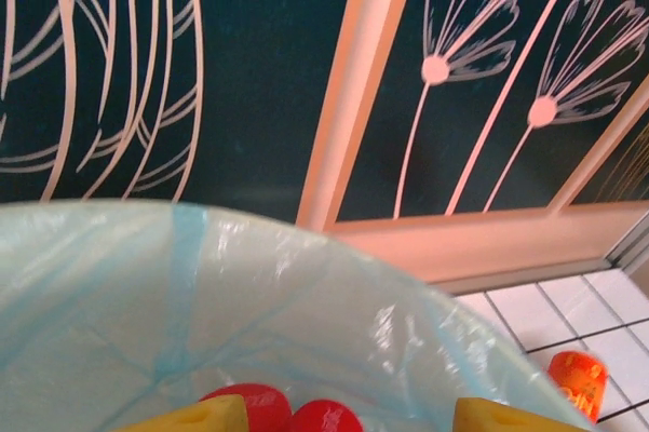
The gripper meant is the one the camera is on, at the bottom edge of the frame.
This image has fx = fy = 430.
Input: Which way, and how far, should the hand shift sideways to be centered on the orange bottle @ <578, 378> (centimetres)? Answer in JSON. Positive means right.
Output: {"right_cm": 24.5}
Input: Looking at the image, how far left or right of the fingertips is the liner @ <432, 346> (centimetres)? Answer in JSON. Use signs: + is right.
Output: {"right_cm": 2.7}
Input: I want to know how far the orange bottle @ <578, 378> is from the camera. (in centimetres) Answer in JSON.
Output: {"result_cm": 44.8}
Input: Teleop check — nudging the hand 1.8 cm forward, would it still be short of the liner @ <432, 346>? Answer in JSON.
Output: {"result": true}
